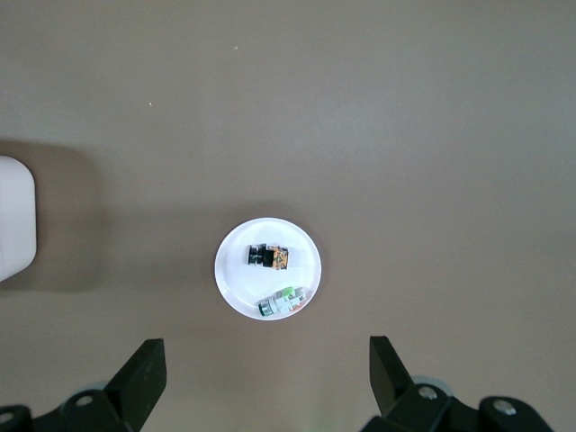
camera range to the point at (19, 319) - 62 centimetres
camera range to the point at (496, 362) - 66 centimetres
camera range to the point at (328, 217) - 61 centimetres
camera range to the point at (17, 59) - 56 centimetres
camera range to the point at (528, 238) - 62 centimetres
